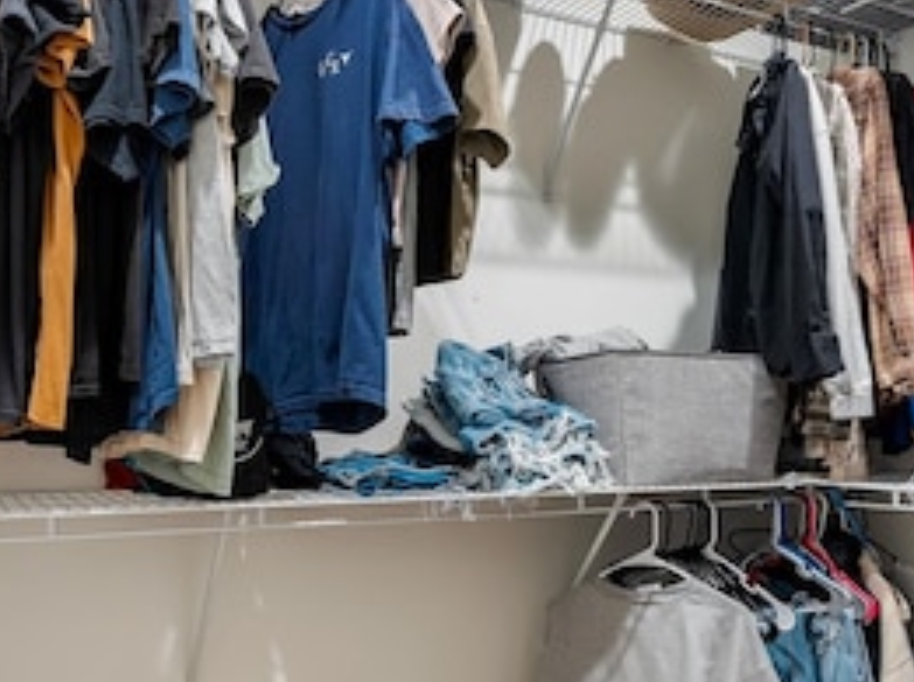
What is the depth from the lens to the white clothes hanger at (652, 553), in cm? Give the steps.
Opposite edges: (597, 577), (692, 577)
Real size parallel to the image plane ≈ 19.2 cm
Apparent size = 692 - 597 = 95 px
Focal length ≈ 1050 px
Distance = focal length × real size / apparent size = 1050 × 19.2 / 95 = 212.2 cm
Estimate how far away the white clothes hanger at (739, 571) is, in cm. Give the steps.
Opposite edges: (703, 500), (790, 627)
Real size parallel to the image plane ≈ 31.0 cm
Apparent size = √((790 - 703)² + (627 - 500)²) = 154 px
Distance = focal length × real size / apparent size = 1050 × 31.0 / 154 = 211.4 cm
